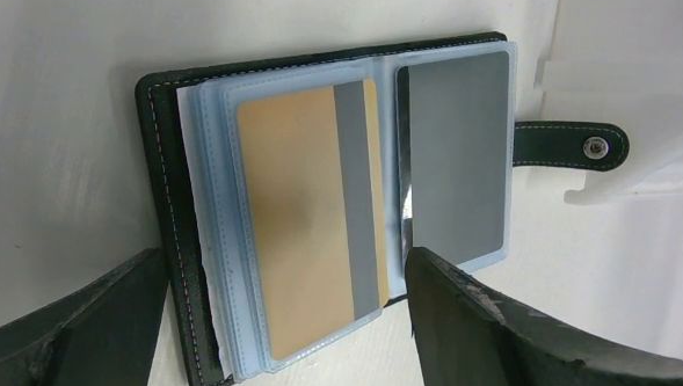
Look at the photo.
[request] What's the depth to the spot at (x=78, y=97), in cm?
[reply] Close to 12.4 cm.
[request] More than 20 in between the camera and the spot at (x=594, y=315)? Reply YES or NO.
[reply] NO.
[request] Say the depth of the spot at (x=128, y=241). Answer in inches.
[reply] Approximately 5.5 in.
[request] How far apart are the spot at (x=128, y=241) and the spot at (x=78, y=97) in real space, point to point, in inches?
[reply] Somewhere around 1.7 in.
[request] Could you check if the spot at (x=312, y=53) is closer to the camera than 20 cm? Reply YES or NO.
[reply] YES.
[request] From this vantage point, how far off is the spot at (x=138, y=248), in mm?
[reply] The depth is 142 mm.
